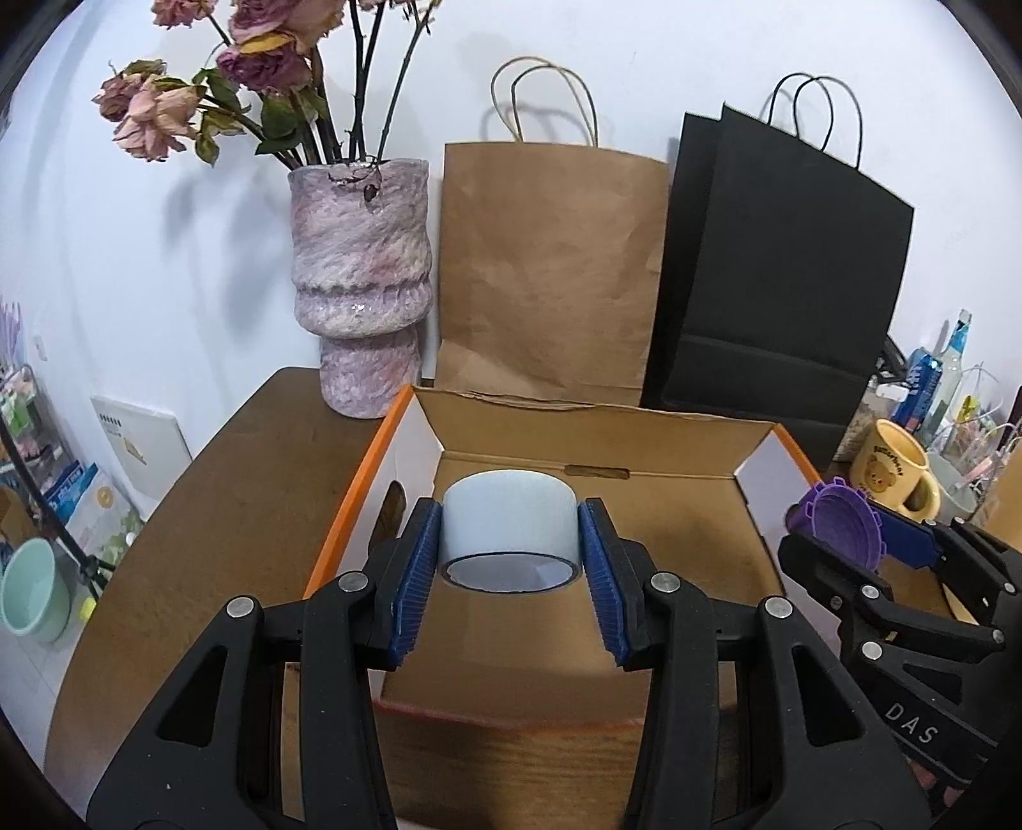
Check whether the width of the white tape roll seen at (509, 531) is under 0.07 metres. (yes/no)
Yes
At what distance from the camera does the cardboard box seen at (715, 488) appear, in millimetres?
322 millimetres
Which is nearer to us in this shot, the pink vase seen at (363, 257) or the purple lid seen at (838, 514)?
The purple lid
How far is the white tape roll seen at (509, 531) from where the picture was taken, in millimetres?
96 millimetres
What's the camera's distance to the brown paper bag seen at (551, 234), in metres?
0.312 metres
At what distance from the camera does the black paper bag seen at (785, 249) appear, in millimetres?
248 millimetres
